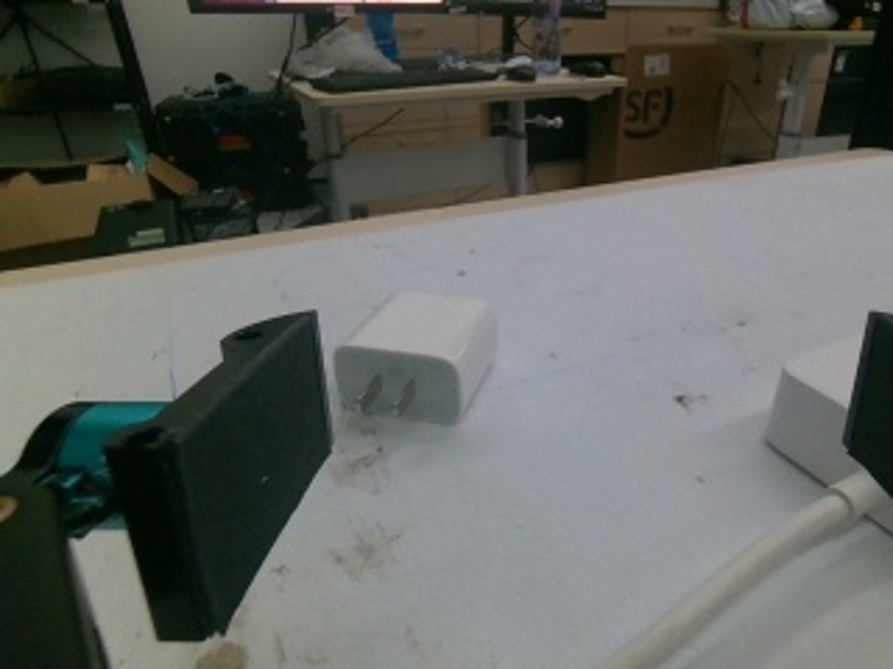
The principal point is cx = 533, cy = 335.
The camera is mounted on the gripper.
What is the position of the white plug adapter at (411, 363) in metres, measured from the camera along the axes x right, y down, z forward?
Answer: [-0.041, 0.010, 0.206]
